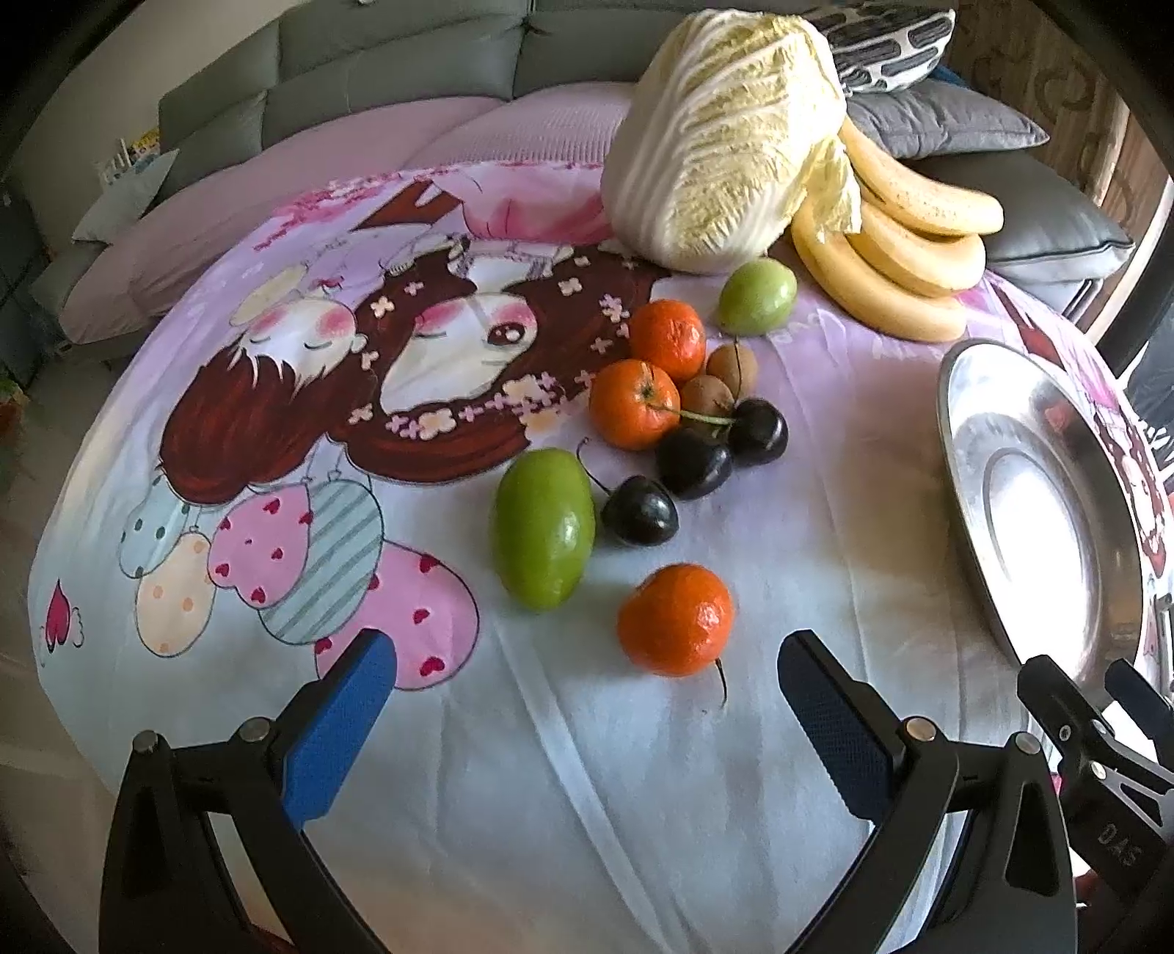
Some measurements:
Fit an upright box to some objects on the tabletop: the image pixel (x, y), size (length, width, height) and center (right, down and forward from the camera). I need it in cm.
green oval fruit: [543, 528]; [5.1, 3.3, 2.6]; [-1.4, 1.9, 15.1] cm
dark cherry: [640, 511]; [2.3, 2.3, 1.6]; [1.9, 1.5, 16.0] cm
dark cherry: [758, 434]; [2.5, 2.3, 1.6]; [7.0, -1.8, 17.8] cm

